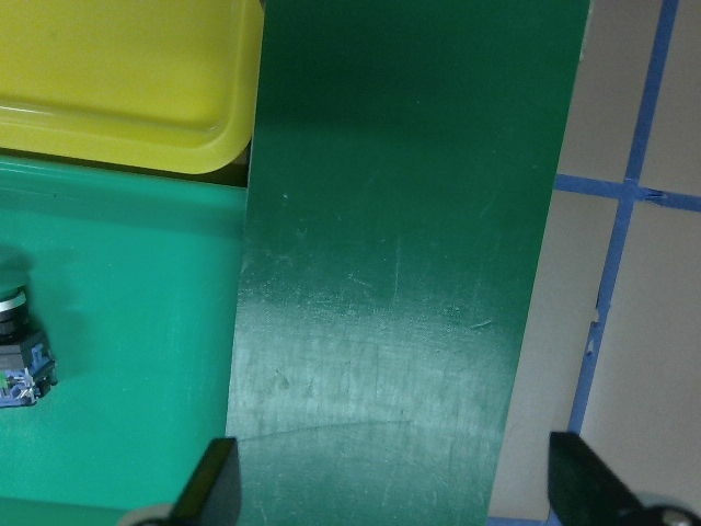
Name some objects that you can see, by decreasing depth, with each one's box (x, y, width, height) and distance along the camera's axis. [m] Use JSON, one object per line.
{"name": "green plastic tray", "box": [0, 158, 245, 361], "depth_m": 0.320}
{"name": "yellow plastic tray", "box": [0, 0, 263, 173], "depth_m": 0.301}
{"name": "dark green board", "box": [228, 0, 360, 526], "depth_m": 0.246}

